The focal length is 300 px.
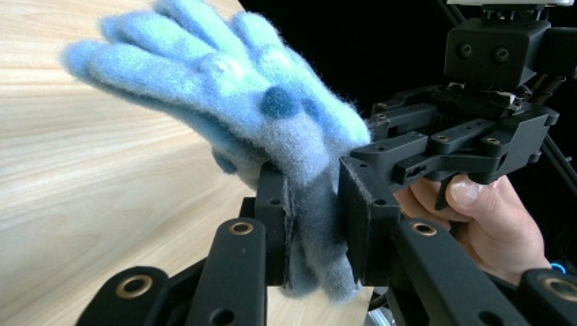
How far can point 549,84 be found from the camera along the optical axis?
16.4cm

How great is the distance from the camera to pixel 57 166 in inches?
7.68

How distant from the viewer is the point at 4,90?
19.6cm

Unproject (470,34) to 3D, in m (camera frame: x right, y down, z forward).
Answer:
(0.103, -0.073, 0.166)

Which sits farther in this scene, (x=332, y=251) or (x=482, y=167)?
(x=482, y=167)

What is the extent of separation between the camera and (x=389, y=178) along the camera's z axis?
129mm

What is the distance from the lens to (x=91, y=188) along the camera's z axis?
20.3 cm

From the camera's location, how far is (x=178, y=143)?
0.920 feet

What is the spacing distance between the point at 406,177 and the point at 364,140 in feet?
0.09

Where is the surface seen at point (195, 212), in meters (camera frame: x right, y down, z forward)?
(-0.081, 0.043, 0.255)

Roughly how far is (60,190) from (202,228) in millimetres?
104

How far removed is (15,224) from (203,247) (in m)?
0.12

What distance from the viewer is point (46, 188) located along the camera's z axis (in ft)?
0.60

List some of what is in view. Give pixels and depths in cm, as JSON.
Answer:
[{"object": "blue glove", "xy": [232, 87], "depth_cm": 8.7}]

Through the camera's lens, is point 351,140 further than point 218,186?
No

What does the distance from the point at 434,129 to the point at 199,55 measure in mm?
149

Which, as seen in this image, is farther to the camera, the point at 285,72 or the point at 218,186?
the point at 218,186

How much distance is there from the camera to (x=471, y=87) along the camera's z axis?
0.18 m
